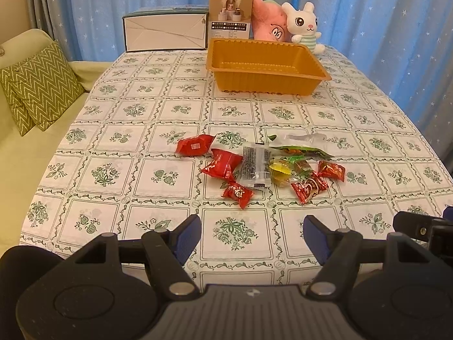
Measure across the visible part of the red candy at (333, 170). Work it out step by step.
True size ~ 4.6 cm
Endpoints: (317, 167), (345, 173)
Size in pixels = sqrt((345 - 317)**2 + (173 - 167)**2) = 29 px
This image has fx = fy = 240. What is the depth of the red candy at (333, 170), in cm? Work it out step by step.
Distance from the camera = focal length * true size / size in pixels = 240 * 4.6 / 29 = 38.1 cm
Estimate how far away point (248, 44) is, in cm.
60.2
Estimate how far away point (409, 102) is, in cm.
108.6
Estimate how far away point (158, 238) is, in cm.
8.9
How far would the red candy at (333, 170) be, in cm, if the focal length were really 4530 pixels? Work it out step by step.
Distance from the camera = focal length * true size / size in pixels = 4530 * 4.6 / 29 = 718.6 cm
